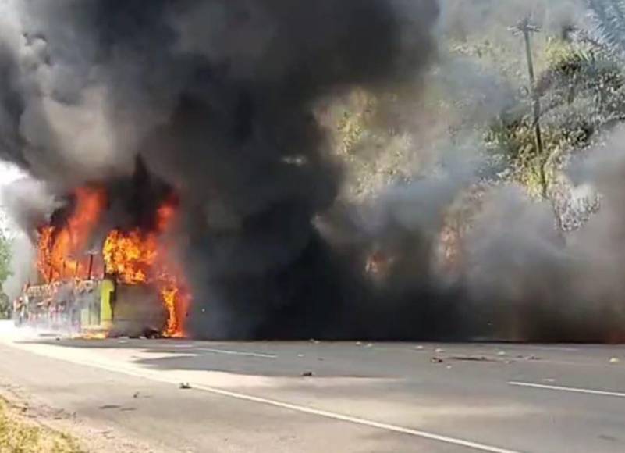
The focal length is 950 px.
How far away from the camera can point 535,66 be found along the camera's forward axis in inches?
1302

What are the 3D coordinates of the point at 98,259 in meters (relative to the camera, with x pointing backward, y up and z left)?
(-29.47, -1.03, 6.62)

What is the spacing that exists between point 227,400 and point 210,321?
1734cm

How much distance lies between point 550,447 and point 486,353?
10.5 metres

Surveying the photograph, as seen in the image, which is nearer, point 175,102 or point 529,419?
point 529,419

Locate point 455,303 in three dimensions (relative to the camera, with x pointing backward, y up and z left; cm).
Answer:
(-2661, -215, -399)

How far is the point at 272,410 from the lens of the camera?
9.12 m

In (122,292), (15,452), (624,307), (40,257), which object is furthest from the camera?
(40,257)

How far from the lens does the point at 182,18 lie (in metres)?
26.3

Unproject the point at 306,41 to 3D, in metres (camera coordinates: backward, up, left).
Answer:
(-26.27, 5.10, 0.17)

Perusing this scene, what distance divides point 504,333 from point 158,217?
1083cm

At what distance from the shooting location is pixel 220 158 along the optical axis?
26.9 metres

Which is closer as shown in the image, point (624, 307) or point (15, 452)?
point (15, 452)

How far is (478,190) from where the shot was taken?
31219 mm

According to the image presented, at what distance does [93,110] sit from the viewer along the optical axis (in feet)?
90.3

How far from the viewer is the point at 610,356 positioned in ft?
52.0

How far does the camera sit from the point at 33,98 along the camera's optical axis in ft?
94.0

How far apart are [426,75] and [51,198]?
13762 mm

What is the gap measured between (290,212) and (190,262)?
328cm

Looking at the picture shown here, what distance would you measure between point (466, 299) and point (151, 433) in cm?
1952

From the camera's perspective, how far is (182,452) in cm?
698

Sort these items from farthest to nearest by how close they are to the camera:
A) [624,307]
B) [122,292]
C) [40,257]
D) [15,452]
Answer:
[40,257]
[122,292]
[624,307]
[15,452]

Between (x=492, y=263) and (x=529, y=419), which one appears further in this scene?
(x=492, y=263)
